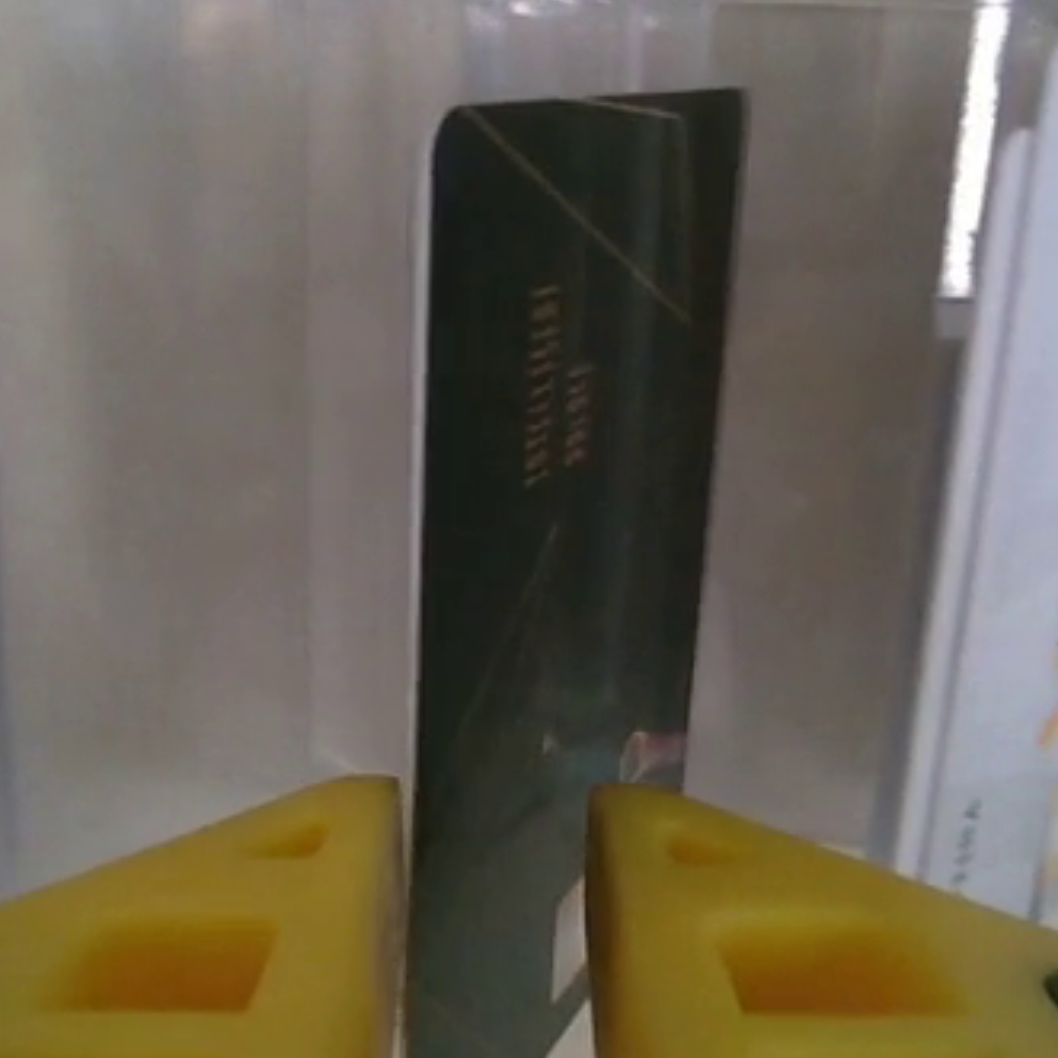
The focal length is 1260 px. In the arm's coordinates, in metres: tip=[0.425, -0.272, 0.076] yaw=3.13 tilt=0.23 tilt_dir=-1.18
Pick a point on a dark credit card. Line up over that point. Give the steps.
Dark credit card: pixel (583, 215)
Where the gripper would land: (497, 843)
Offset right in the image ≈ 0.005 m
Offset up in the image ≈ 0.046 m
Image right, in the arm's axes = (cos(yaw), sin(yaw)) = (cos(3.13), sin(3.13)) = (-1.000, 0.012)
Image up, in the arm's axes = (-sin(yaw), cos(yaw)) = (-0.012, -1.000)
Move = offset right × image right + offset up × image up = 0.005 × (-1.000, 0.012) + 0.046 × (-0.012, -1.000) = (-0.006, -0.046) m
Goal = tip + move = (0.425, -0.272) + (-0.006, -0.046) = (0.419, -0.318) m
Distance to move = √((-0.006)² + (-0.046)²) = 0.046 m
Lined up already (within 0.02 m)? 0.046 ≥ 0.02, so no
